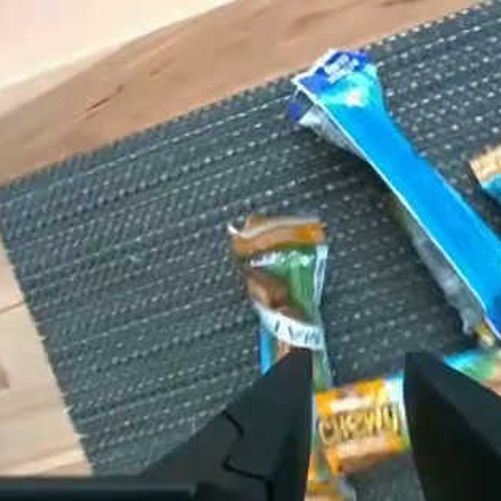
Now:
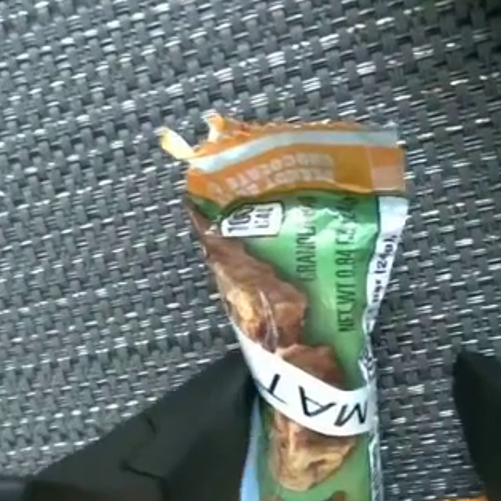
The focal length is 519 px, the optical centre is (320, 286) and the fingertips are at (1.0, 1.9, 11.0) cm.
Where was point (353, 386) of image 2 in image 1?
[311, 323]
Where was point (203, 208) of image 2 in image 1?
[241, 256]
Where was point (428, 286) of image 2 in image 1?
[344, 287]
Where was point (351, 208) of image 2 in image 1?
[304, 250]
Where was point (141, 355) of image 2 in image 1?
[207, 338]
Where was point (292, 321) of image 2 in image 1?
[282, 297]
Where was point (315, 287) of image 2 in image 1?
[291, 283]
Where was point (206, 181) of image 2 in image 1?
[244, 243]
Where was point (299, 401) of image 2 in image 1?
[288, 333]
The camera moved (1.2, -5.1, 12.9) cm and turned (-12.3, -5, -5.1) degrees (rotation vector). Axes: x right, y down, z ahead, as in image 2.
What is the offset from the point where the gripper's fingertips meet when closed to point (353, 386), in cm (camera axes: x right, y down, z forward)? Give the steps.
Match in image 1: (311, 323)
Lens distortion: small
Corrected for the turn = (311, 323) rotated by (12.3, 5, 5.1) degrees = (358, 212)
Parallax in y = 212 - 386 = -174 px
Pixels from centre = 212 - 286 = -74 px
Depth = (focal length · move down - pixels from centre · move ahead) / parallax = (519 · (-5.1) - (-74) · 12.9) / (-174) = (-2646.9 - (-954.6)) / (-174) = -1692.3 / (-174) = 9.7 cm
Right of the camera = (x - centre x) · depth / focal length = (353 - 320) · 9.7 / 519 = 0.6 cm
Down from the camera = (y - centre y) · depth / focal length = (386 - 286) · 9.7 / 519 = 1.9 cm
From the fingertips = (right, down, depth) - fingertips = (0.6, 1.9, 9.7) - (1.0, 1.9, 11.0) = (-0.4, 0.0, -1.3) cm
Between the fingers? yes
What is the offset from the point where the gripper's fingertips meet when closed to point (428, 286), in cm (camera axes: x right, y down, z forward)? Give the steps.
Match in image 1: (344, 287)
Lens distortion: small
Corrected for the turn = (344, 287) rotated by (12.3, 5, 5.1) degrees = (396, 178)
Parallax in y = 178 - 286 = -108 px
Pixels from centre = 178 - 286 = -108 px
Depth = (focal length · move down - pixels from centre · move ahead) / parallax = (519 · (-5.1) - (-108) · 12.9) / (-108) = (-2646.9 - (-1393.2)) / (-108) = -1253.7 / (-108) = 11.6 cm
Right of the camera = (x - centre x) · depth / focal length = (428 - 320) · 11.6 / 519 = 2.4 cm
Down from the camera = (y - centre y) · depth / focal length = (286 - 286) · 11.6 / 519 = 0.0 cm
From the fingertips = (right, down, depth) - fingertips = (2.4, 0.0, 11.6) - (1.0, 1.9, 11.0) = (1.4, -1.9, 0.6) cm
Between the fingers? maybe
